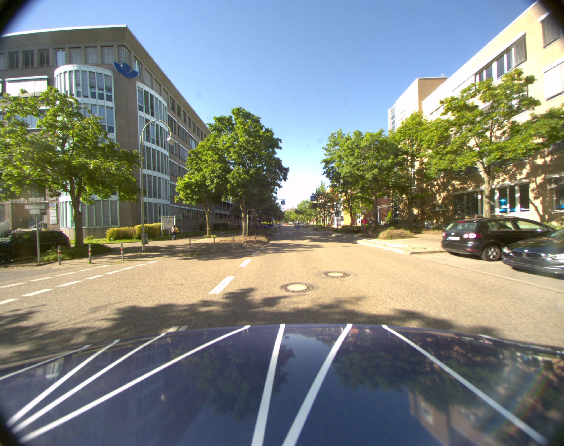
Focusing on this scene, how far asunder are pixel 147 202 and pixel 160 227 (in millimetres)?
5648

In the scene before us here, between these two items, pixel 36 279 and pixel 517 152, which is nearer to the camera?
pixel 36 279

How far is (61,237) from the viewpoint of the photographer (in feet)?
41.8

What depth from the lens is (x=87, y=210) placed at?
71.7 ft

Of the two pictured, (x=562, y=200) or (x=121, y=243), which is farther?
(x=121, y=243)

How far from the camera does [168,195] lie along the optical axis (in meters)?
28.4

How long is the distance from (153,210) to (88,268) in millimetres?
18785

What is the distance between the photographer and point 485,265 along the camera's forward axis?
7.20 meters

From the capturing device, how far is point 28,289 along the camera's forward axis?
5.82m

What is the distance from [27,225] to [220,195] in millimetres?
24175

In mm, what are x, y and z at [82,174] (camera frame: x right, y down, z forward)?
(-9914, -2490, 9807)

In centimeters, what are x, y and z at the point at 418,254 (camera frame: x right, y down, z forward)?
(639, 139, 936)

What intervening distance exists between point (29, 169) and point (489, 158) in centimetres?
2381

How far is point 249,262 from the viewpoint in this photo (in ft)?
28.9

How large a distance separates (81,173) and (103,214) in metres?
17.0

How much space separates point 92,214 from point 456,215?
130ft

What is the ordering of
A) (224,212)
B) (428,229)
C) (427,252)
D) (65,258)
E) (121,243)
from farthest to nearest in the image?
(224,212) → (428,229) → (121,243) → (65,258) → (427,252)

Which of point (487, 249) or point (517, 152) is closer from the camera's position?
point (487, 249)

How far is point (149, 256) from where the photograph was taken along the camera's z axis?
1163 centimetres

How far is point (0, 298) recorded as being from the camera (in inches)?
200

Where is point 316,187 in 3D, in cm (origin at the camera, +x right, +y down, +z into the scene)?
(777, -863, 4563)

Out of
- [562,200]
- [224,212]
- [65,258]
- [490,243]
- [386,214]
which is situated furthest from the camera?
[386,214]

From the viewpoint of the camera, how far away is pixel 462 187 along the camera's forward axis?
2035 centimetres
